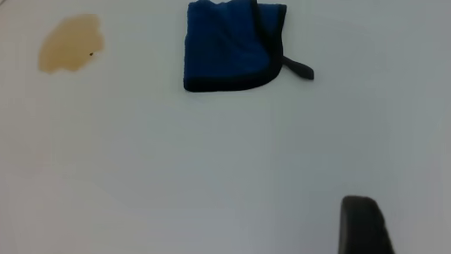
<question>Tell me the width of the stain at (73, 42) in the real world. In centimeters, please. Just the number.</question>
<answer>6.9</answer>
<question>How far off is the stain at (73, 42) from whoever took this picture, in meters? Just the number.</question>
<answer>0.600</answer>
